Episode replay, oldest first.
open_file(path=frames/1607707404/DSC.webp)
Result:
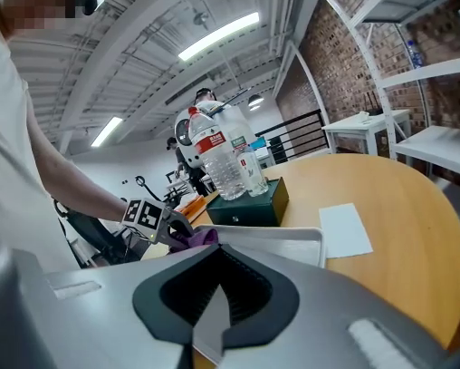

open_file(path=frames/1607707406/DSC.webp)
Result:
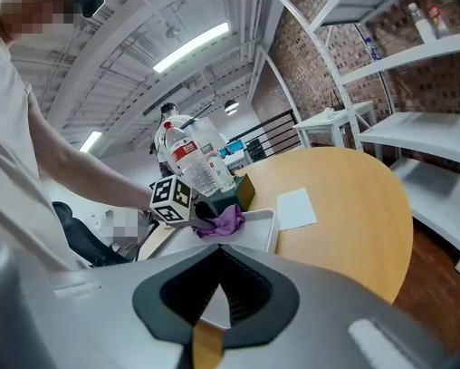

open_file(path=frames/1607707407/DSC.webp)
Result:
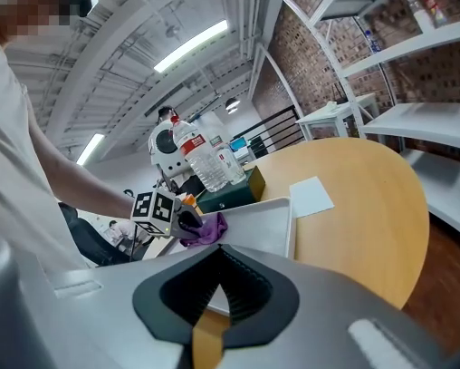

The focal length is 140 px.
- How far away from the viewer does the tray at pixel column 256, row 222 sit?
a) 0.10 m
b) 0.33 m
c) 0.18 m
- b)
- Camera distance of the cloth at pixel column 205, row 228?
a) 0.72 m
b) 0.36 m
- b)
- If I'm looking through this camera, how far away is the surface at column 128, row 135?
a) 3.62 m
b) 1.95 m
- a)
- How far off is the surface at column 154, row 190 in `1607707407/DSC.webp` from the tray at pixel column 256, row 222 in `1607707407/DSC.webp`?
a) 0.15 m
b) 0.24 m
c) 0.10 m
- b)
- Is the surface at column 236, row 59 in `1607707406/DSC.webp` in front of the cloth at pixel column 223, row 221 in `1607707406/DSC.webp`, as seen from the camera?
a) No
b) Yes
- a)
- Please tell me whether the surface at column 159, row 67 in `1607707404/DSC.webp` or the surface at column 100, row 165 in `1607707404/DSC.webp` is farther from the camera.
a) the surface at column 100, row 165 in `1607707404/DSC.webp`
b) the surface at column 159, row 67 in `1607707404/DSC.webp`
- a)
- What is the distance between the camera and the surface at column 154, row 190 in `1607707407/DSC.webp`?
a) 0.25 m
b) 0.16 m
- a)
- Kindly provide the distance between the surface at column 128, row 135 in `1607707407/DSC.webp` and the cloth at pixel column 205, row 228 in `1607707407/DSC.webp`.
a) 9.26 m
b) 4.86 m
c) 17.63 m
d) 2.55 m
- b)
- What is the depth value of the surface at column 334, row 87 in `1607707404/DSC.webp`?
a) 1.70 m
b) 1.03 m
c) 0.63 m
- a)
